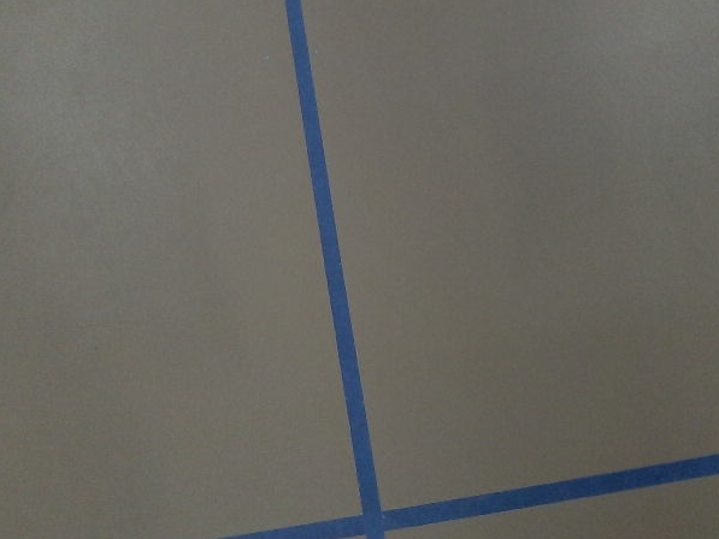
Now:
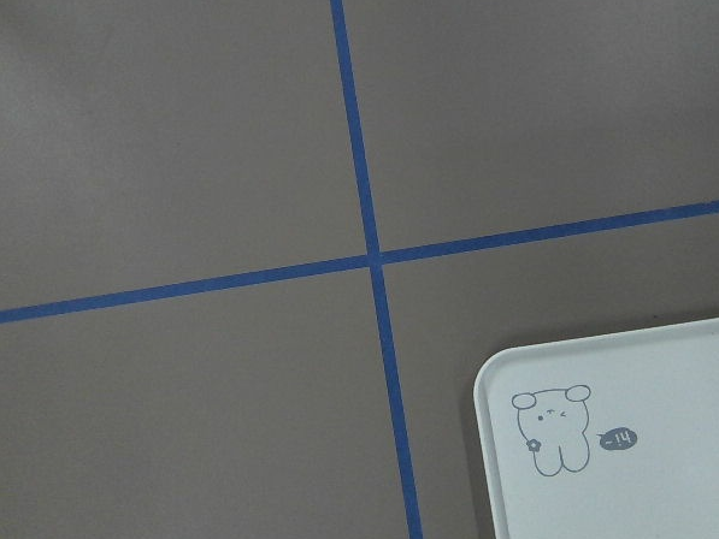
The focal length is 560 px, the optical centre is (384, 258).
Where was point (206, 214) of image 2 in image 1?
[132, 453]
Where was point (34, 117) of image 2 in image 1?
out of view
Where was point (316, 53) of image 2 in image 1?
[286, 213]
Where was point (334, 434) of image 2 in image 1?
out of view
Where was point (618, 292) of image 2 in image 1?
out of view
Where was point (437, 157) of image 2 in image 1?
[462, 362]
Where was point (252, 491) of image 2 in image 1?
out of view
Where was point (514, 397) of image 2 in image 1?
out of view
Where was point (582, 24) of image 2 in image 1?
[664, 159]
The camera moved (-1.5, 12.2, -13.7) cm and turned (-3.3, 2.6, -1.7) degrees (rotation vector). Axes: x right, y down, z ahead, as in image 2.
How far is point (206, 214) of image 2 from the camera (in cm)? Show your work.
Same point in image 1: (132, 453)
Lens distortion: small
With the camera's turn undone = (132, 453) rotated by (3.3, -2.6, 1.7) degrees = (100, 413)
Parallax in y = 413 − 214 = 199 px
Pixels from centre = 413 − 258 = 155 px
Depth = (focal length × move down − pixels from centre × move ahead) ÷ parallax = (560 × 12.2 − 155 × (-13.7)) ÷ 199 = (6832 − (-2123.5)) ÷ 199 = 8955.5 ÷ 199 = 45.0 cm
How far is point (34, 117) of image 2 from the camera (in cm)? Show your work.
Same point in image 1: out of view, so can't triangulate
Depth by eye ≈ 46.2 cm
